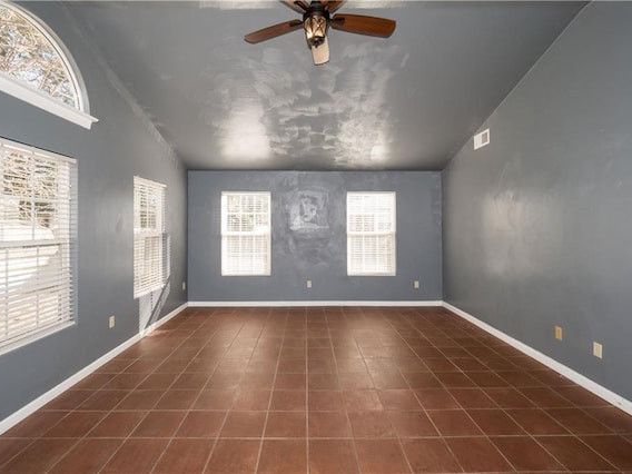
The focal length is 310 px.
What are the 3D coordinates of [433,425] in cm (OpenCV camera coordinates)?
(79, 127, 209)

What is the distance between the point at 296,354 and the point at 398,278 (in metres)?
2.74

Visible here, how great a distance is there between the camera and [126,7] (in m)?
2.53

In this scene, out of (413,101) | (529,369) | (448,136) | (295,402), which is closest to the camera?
(295,402)

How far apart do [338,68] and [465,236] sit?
3.01 m

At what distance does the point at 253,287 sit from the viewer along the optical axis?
5351mm

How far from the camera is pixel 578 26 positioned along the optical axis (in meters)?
2.63

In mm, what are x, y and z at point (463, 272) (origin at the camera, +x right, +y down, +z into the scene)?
(2221, 529, 4686)

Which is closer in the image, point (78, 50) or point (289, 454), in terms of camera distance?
point (289, 454)

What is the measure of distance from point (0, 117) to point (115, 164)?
1.22 meters

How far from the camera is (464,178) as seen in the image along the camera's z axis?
4600 mm

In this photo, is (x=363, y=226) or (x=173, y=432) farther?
(x=363, y=226)

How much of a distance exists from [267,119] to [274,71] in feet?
2.65

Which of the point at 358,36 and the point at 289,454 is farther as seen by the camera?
the point at 358,36

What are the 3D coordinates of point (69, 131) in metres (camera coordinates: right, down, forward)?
(-2.06, -0.88, 2.55)

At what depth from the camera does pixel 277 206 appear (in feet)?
17.7

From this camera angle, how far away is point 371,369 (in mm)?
2926

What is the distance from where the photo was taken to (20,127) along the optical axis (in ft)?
6.91

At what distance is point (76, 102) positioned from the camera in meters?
2.69

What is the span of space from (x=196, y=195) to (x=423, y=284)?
425cm

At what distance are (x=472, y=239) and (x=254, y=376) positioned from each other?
3.45 meters

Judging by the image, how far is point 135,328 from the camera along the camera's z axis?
3.61 meters

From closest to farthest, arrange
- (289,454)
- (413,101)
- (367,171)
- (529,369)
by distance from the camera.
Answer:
1. (289,454)
2. (529,369)
3. (413,101)
4. (367,171)
